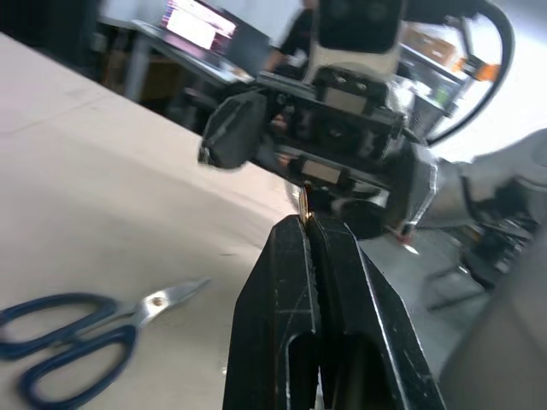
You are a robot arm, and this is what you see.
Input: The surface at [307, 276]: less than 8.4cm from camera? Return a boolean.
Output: True
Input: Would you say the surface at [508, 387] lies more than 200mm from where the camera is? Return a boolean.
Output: True
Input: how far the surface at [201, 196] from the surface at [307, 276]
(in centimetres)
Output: About 40.2cm, straight-line.
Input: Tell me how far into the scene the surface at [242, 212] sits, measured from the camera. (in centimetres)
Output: Estimated at 47.7cm.
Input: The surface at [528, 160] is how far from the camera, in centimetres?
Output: It's roughly 28.1cm from the lens.
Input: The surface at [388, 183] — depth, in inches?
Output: The depth is 6.1in.
